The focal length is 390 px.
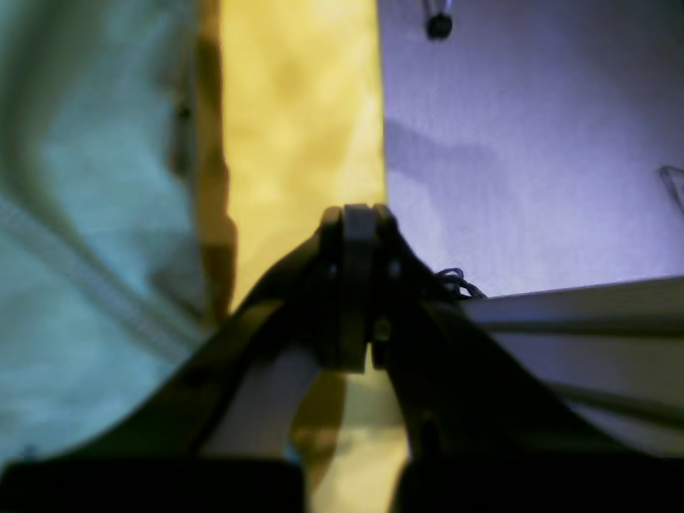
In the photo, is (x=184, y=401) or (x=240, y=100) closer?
(x=184, y=401)

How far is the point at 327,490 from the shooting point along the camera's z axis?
13.7 cm

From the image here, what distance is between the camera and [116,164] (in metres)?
0.146

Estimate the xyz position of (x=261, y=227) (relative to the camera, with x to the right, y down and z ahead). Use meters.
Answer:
(-0.032, -0.012, 0.159)

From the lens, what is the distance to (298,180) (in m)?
0.166

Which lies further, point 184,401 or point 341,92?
point 341,92

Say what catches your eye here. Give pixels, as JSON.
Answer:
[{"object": "shirt", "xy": [29, 249]}]

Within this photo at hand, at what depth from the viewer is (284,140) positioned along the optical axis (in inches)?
6.62

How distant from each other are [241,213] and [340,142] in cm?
5.4

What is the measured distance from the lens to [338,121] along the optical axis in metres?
0.175

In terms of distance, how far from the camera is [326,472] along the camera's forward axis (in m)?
0.138

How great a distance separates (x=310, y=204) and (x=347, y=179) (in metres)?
0.020

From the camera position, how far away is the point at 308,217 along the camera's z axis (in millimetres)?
163

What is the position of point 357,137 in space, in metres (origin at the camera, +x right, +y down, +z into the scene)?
(0.007, -0.053, 0.175)

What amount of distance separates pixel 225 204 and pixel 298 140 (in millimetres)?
43

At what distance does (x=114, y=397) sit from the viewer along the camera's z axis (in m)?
0.127
